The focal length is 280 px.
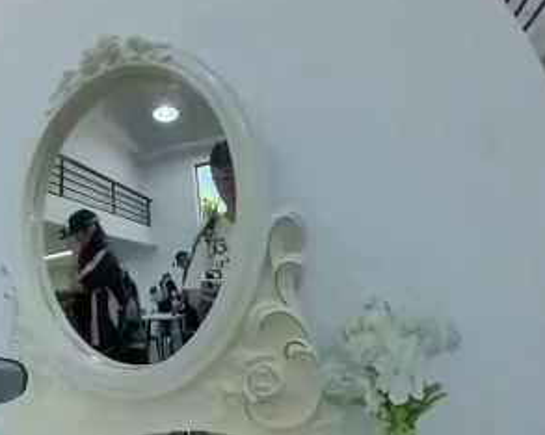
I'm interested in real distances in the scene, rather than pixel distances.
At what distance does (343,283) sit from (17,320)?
637mm

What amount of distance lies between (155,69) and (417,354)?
1.886 ft

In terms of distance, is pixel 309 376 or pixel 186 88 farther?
pixel 186 88

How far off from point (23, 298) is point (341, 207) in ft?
2.032

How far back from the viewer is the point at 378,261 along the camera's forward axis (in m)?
0.414

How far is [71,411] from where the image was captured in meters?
0.354

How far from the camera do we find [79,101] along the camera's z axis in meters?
0.495

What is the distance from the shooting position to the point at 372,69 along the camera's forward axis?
48.2 centimetres

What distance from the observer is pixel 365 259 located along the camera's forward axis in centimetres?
41.5

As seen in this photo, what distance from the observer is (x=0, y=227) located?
478 millimetres

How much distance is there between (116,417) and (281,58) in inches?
27.38

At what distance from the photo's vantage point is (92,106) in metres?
0.510

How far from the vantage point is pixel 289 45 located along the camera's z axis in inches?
19.46

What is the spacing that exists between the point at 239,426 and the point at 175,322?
19.6 cm

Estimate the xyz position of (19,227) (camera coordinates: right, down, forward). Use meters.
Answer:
(-0.519, -0.008, 0.440)

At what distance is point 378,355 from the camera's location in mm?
272

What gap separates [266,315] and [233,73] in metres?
0.401

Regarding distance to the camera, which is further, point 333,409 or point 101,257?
point 101,257

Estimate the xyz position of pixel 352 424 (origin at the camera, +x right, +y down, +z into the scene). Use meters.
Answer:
(0.133, 0.282, 0.342)

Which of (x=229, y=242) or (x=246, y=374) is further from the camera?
(x=229, y=242)

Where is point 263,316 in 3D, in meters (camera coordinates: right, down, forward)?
(-0.009, 0.134, 0.372)
